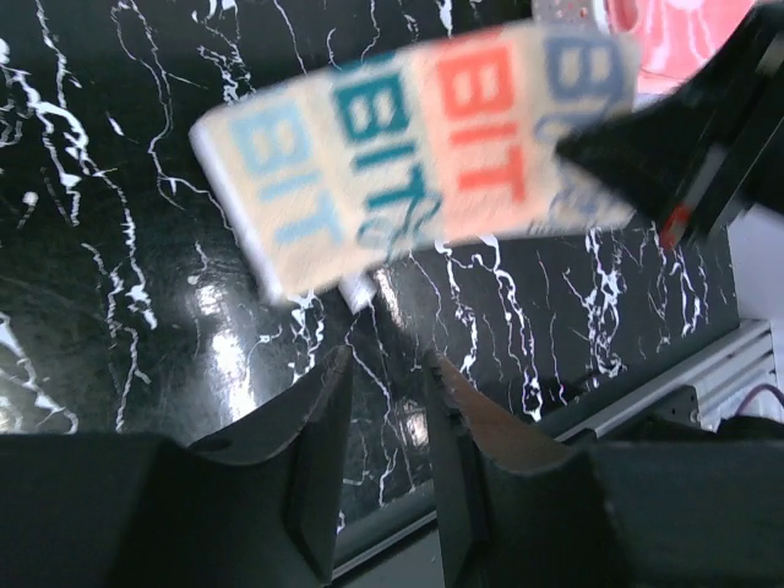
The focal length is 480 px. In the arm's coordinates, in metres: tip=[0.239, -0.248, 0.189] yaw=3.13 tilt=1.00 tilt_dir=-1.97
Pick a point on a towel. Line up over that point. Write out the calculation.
Towel: at (349, 165)
Where the gripper would land: (247, 333)
Gap right in the image ≈ 0.046 m
Gap up in the image ≈ 0.103 m
Image right, in the arm's axes = (cos(yaw), sin(yaw)) = (cos(3.13), sin(3.13)) = (-1.000, 0.012)
Image up, in the arm's axes = (-sin(yaw), cos(yaw)) = (-0.012, -1.000)
Move = gap right × image right + gap up × image up = 0.046 × (-1.000, 0.012) + 0.103 × (-0.012, -1.000) = (-0.047, -0.102) m
New position = tip + move = (0.239, -0.248) + (-0.047, -0.102) = (0.192, -0.350) m
Distance to move = √((-0.047)² + (-0.102)²) = 0.112 m
Lined up before moving (within 0.02 m)? 0.112 ≥ 0.02, so no
